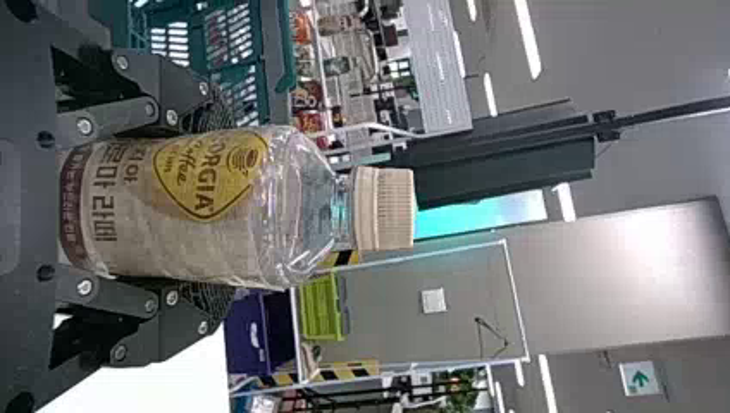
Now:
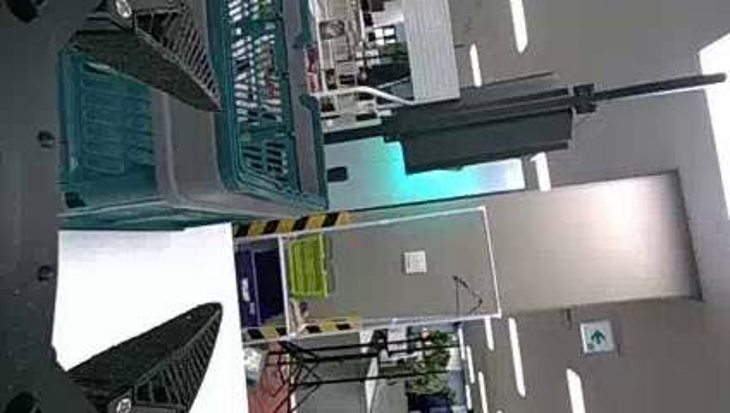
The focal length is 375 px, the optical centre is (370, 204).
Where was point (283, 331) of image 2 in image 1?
[295, 377]
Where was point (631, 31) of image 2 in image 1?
[649, 54]
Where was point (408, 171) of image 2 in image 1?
[422, 206]
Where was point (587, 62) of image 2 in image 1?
[605, 87]
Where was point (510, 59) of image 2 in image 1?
[525, 86]
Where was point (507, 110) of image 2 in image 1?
[522, 141]
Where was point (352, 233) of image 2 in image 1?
[365, 272]
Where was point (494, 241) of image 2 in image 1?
[518, 277]
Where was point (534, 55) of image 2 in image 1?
[549, 82]
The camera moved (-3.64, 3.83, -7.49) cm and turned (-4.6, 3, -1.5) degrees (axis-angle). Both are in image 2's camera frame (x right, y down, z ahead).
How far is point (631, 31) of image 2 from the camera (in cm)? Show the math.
Same point in image 1: (649, 54)
Lens distortion: small
With the camera's turn undone = (649, 54) rotated by (4.6, -3, 1.5) degrees = (633, 31)
Disparity in x = 633 - 631 = 2 px, too small to triangulate
Estimated depth ≈ 236.5 cm
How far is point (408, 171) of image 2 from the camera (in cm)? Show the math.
Same point in image 1: (422, 206)
Lens distortion: small
With the camera's turn undone = (422, 206) rotated by (4.6, -3, 1.5) degrees = (403, 177)
Disparity in y = 177 - 171 = 6 px, too small to triangulate
Estimated depth ≈ 166.6 cm
